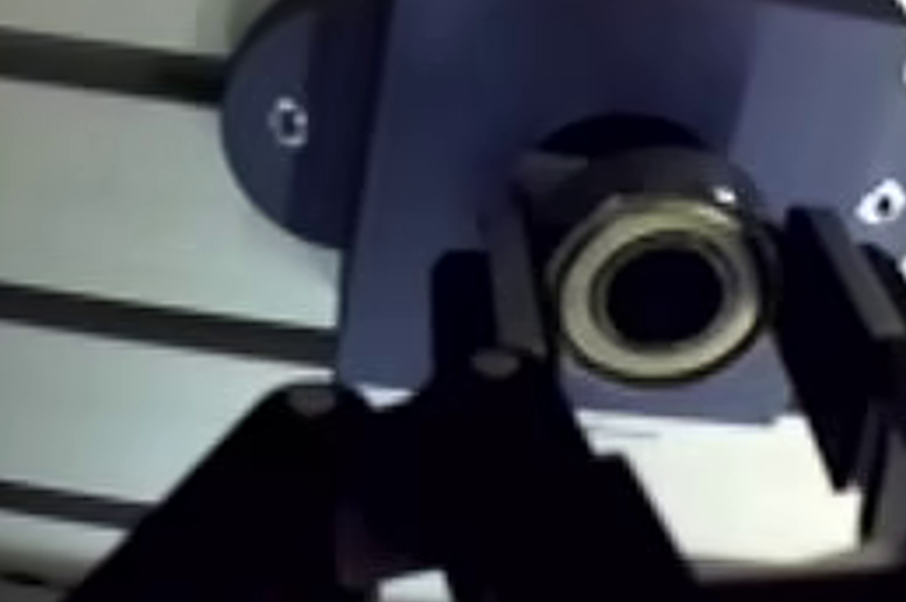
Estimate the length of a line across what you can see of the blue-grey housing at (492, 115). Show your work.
Actual size ~ 10.4 cm
Edge pixels: (239, 184), (901, 5)
Size in the image = sqrt((901 - 239)**2 + (184 - 5)**2) = 686 px
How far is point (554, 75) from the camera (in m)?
0.19
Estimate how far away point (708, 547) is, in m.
0.27
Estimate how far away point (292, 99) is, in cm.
20.3
